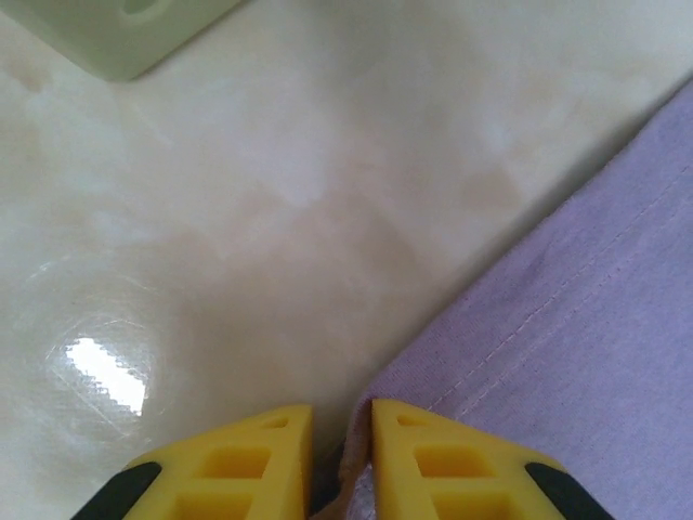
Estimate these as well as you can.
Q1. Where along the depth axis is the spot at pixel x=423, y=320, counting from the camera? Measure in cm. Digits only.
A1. 9.1

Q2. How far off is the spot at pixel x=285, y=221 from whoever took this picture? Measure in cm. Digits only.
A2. 8.5

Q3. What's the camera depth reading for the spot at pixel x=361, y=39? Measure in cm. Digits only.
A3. 8.4

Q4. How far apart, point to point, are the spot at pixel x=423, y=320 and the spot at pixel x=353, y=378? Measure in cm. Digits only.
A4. 1.9

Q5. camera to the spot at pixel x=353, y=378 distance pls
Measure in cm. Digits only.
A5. 8.9

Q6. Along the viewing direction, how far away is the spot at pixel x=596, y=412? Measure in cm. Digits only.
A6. 9.6

